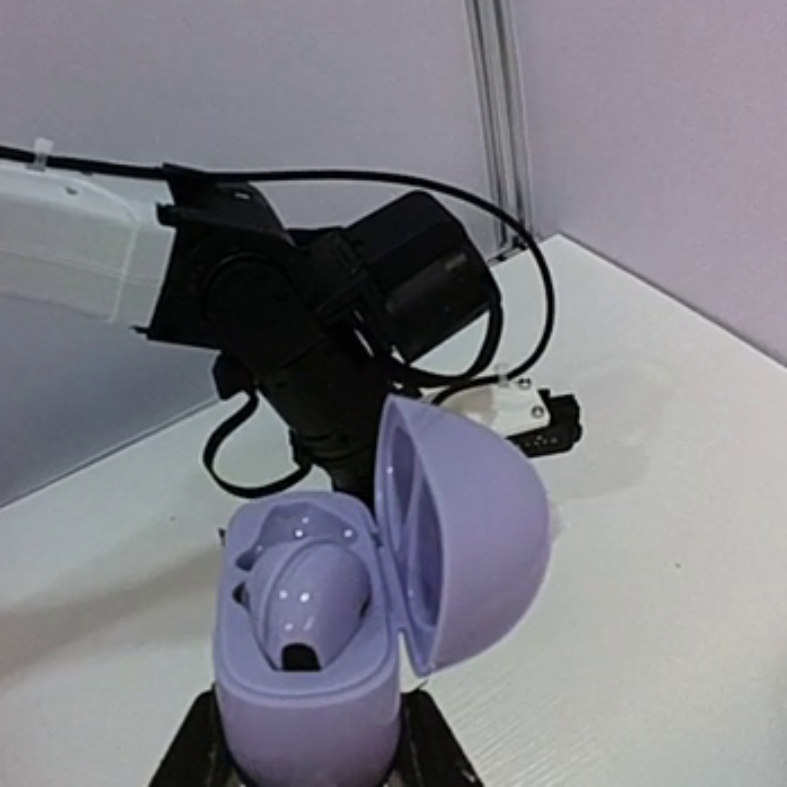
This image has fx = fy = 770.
[request] Teleop here, how wide is the lid at <463, 510> so I can set the jaws? (in millimeters) Number only.
[reply] 20
[request] How far is the lavender charging case at <328, 580> located from the lid at <463, 510>? (in millimeters) Number only.
[reply] 17
